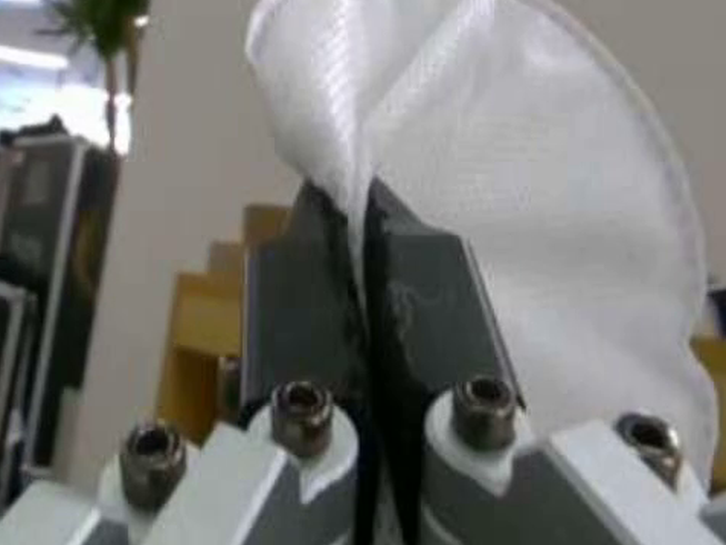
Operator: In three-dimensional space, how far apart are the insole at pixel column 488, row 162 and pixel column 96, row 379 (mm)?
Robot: approx 2185 mm
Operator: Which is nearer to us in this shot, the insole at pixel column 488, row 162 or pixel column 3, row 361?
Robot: The insole at pixel column 488, row 162 is nearer.
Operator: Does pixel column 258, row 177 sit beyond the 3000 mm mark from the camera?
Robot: No
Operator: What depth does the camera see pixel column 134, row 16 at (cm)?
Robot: Its depth is about 255.6 cm.
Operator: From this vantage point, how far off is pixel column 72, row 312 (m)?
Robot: Close to 2.879 m.
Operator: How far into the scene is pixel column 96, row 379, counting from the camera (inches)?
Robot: Roughly 85.0 in.
